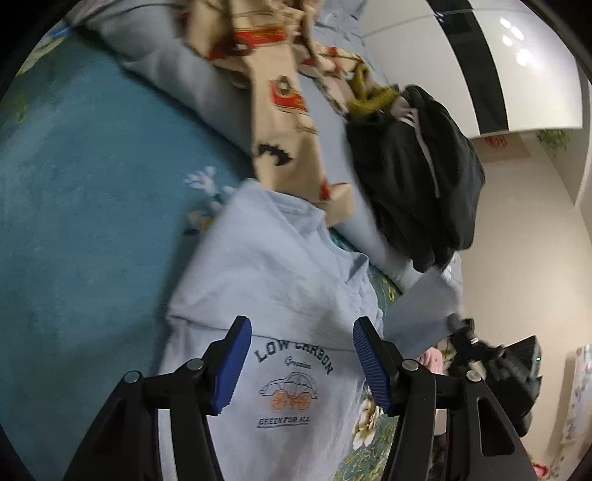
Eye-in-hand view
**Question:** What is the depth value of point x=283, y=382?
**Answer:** 223 millimeters

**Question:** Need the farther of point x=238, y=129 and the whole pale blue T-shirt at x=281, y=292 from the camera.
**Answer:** The whole pale blue T-shirt at x=281, y=292

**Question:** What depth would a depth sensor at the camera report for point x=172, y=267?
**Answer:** 162 millimeters

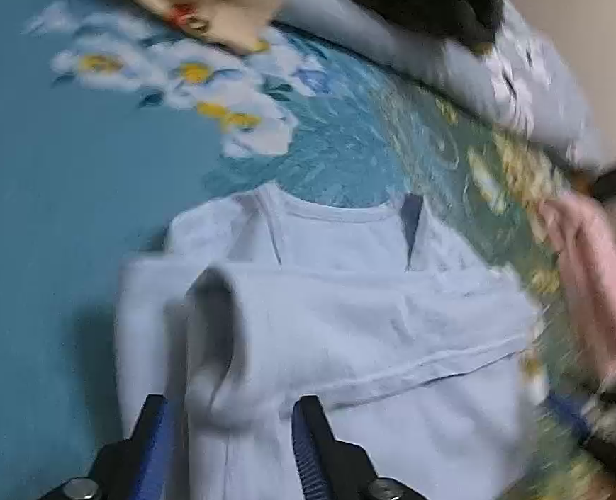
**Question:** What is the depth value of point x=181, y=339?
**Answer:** 168 millimeters

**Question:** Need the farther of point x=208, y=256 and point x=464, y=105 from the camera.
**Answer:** Point x=464, y=105

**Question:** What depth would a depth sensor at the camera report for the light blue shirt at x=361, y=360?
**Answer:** 215 millimeters

